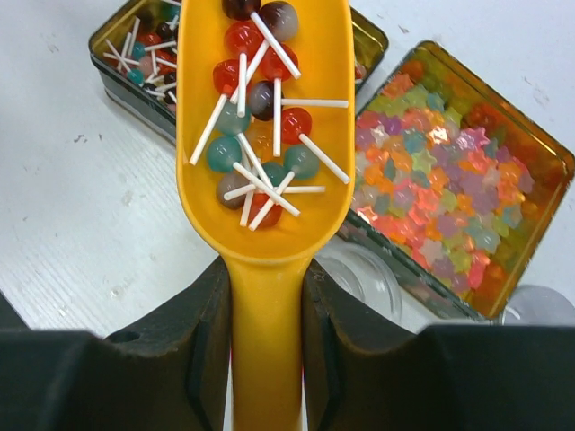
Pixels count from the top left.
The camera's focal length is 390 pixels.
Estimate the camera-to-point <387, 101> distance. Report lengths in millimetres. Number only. 352
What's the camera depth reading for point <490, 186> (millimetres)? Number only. 353
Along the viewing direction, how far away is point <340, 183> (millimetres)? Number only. 131
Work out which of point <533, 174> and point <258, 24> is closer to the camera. point <258, 24>
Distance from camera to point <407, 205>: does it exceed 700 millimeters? nope
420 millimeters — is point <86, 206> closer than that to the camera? yep
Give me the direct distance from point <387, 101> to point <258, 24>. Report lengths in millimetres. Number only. 244
